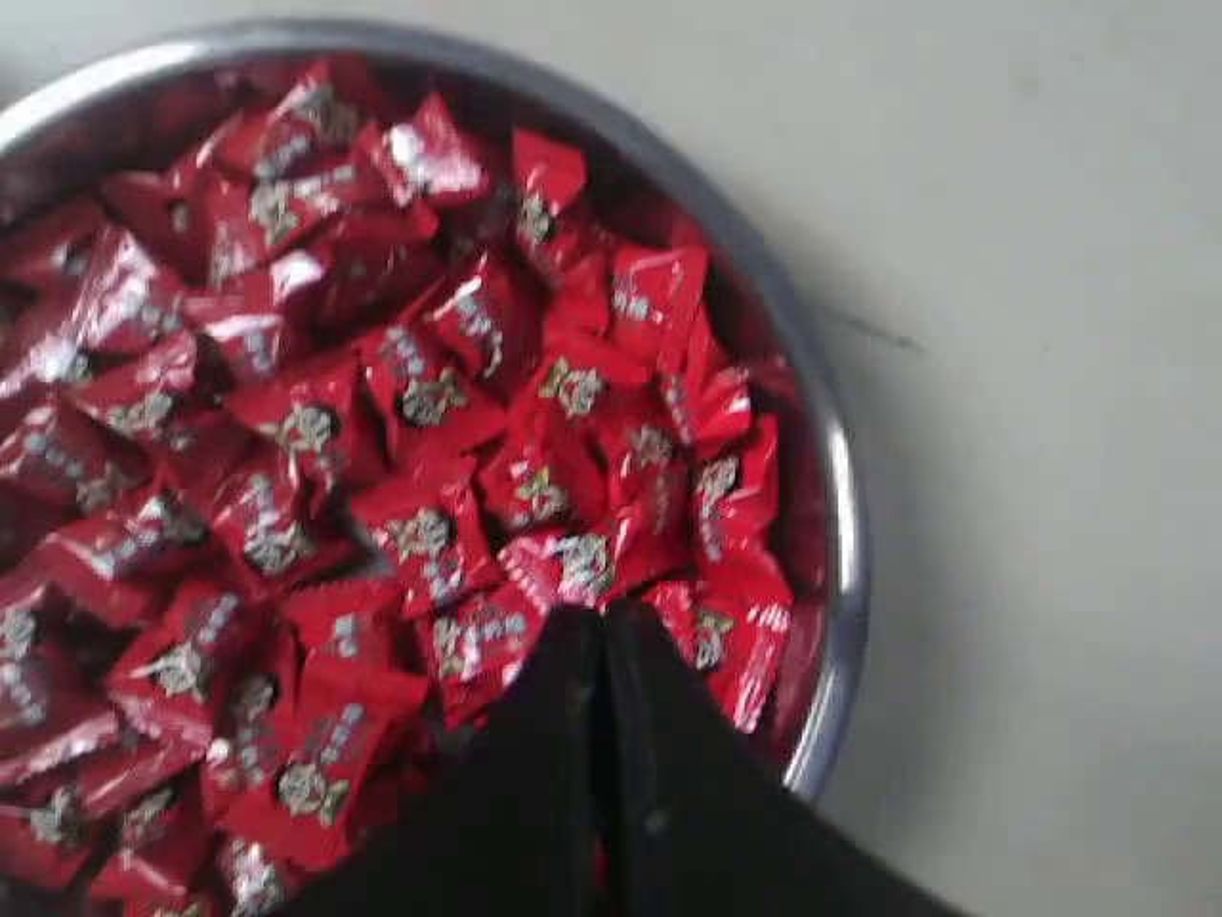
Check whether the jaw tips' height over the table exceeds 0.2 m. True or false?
False
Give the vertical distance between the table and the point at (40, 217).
It's 0.020 m up.
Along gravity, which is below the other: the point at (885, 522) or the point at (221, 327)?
The point at (885, 522) is lower.
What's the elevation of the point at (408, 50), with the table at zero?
It's 0.037 m up.
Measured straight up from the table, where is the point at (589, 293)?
Its height is 0.024 m.
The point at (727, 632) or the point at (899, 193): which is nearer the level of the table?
The point at (899, 193) is lower.
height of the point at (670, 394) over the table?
Its height is 0.016 m.
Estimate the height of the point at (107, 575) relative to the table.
Its height is 0.022 m.
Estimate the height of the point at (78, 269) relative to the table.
Its height is 0.020 m.
